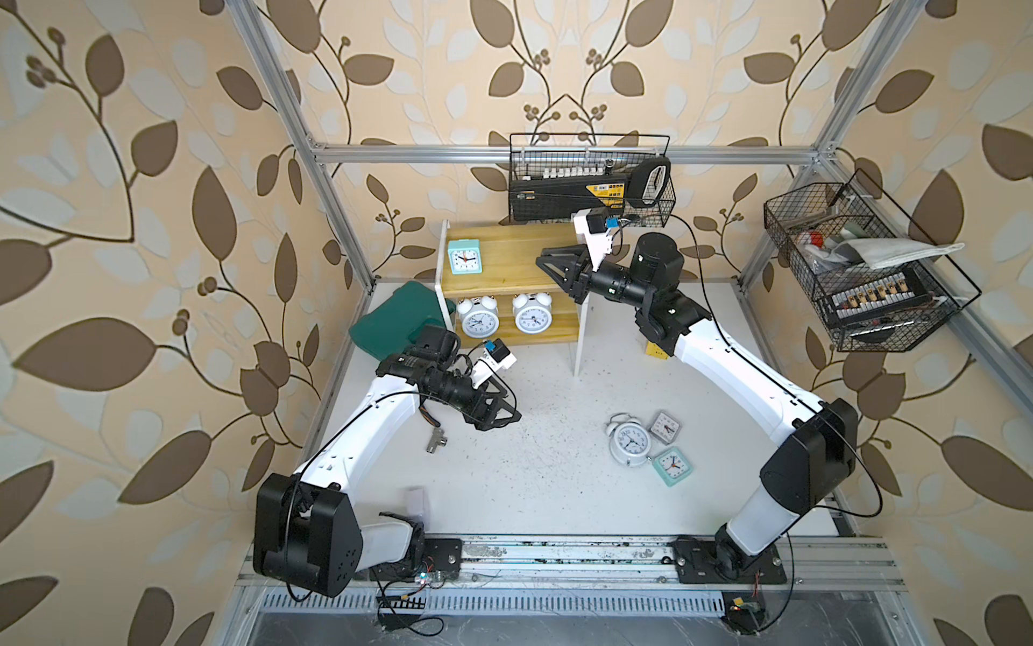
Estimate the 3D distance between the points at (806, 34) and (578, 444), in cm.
95.0
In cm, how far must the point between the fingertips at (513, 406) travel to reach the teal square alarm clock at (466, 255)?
30.5
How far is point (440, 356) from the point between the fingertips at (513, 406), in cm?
19.5
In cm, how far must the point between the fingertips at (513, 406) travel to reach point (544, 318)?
20.9
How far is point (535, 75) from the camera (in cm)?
82.2
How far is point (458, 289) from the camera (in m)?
0.76
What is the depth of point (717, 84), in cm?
83.1
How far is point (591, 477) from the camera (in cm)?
86.1
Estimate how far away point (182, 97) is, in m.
0.62
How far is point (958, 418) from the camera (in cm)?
64.7
